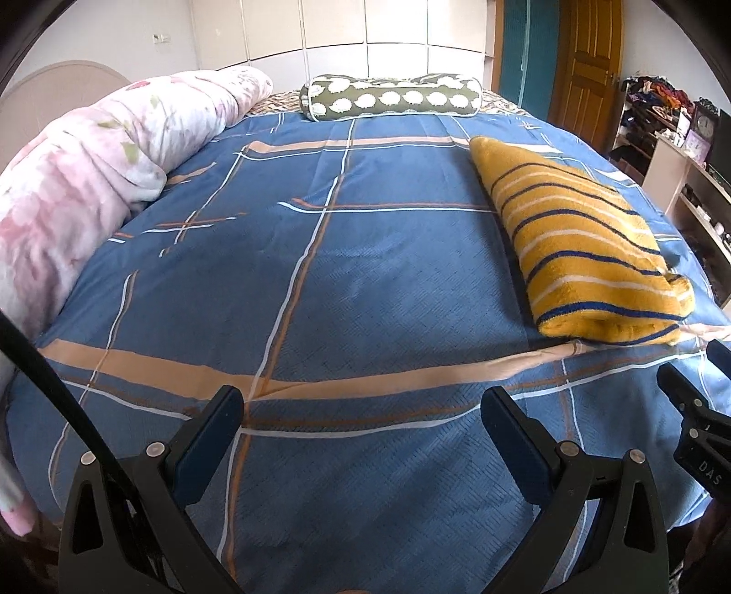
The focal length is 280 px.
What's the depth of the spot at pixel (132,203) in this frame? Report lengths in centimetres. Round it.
about 30 centimetres

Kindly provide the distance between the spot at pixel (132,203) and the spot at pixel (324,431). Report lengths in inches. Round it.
about 17 inches

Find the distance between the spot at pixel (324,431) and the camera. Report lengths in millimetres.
about 137 millimetres

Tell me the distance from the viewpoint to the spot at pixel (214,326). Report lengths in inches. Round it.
about 8 inches

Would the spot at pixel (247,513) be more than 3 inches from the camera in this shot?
yes

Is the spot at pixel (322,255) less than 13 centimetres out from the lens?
no

